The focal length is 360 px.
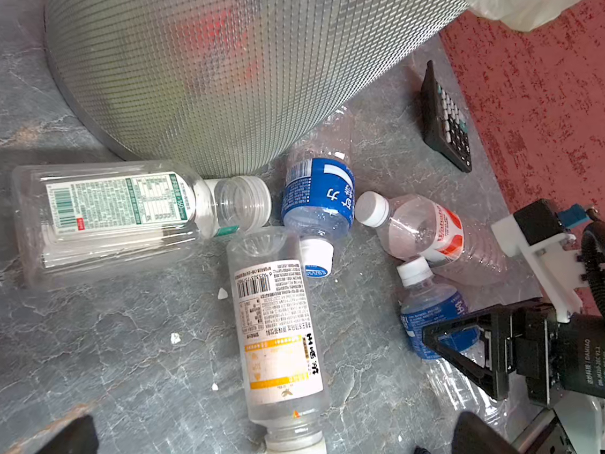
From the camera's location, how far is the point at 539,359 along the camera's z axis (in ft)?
0.925

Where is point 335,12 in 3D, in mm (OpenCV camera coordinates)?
(13, -86, 157)

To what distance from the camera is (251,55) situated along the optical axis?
179mm

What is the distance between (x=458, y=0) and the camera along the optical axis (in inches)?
5.81

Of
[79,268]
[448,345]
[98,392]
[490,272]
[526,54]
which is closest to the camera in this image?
[79,268]

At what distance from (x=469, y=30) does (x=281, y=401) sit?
2.678ft

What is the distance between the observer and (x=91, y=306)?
0.220 meters

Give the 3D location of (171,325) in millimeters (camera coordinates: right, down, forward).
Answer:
(-93, 65, 248)

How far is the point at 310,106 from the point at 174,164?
92 mm

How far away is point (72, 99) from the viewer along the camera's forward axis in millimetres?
244

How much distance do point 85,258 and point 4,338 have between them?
68 millimetres

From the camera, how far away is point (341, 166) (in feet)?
1.044

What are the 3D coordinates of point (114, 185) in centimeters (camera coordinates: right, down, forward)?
(-10.5, -2.2, 19.5)

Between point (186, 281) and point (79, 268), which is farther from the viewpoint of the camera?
point (186, 281)

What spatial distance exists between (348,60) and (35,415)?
244 mm

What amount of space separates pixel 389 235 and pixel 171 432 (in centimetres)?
26.8

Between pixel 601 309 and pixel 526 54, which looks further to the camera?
pixel 526 54

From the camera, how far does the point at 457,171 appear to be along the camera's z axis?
2.000ft

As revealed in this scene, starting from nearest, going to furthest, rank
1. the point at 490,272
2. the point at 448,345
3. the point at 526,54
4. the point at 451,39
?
1. the point at 448,345
2. the point at 490,272
3. the point at 526,54
4. the point at 451,39

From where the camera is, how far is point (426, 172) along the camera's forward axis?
54.8 centimetres

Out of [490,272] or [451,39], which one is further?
[451,39]

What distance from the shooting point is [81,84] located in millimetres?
230

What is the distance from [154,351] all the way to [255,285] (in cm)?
7.9
